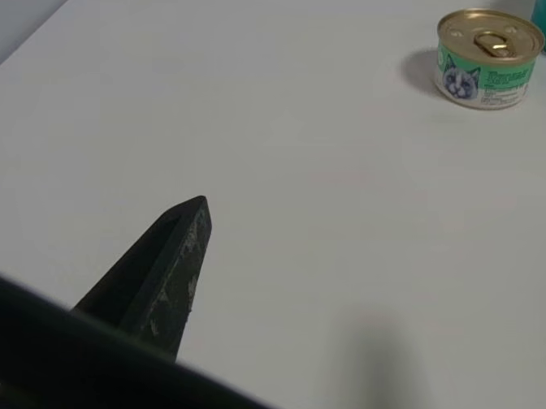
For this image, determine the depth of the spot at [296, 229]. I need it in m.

0.256 meters

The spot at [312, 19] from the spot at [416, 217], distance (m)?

0.219 meters

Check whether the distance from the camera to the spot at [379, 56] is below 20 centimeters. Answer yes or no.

no

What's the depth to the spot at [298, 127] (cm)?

31.3 centimeters

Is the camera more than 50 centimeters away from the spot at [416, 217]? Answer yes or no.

no

